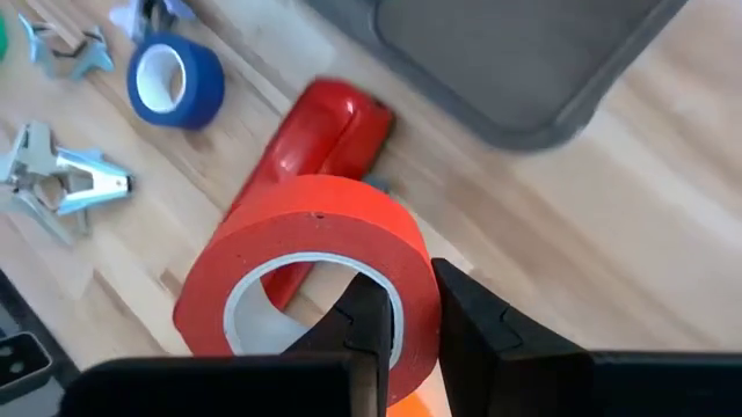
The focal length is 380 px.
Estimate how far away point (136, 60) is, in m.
0.248
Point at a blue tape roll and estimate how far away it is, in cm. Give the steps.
Location: (166, 52)
Edges: (127, 74), (224, 86)
Span in the image = √((224 - 127)² + (86 - 74)²) = 98 px
Real span ≈ 6.5 cm
Depth = focal length × real span / span in the image = 380 × 6.5 / 98 = 25.2 cm
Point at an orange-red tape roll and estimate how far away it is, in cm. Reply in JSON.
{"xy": [322, 213], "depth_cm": 7.8}
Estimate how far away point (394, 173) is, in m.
0.226
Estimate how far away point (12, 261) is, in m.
0.353
